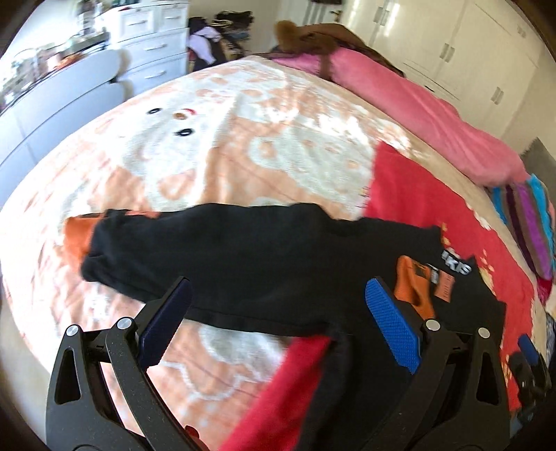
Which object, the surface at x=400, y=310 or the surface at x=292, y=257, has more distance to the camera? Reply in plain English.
Probably the surface at x=292, y=257.
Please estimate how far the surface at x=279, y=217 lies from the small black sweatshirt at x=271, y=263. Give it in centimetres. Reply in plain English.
Around 5.1 cm, point to point.
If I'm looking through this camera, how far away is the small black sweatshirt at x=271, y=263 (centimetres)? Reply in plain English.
Approximately 20.5 cm.
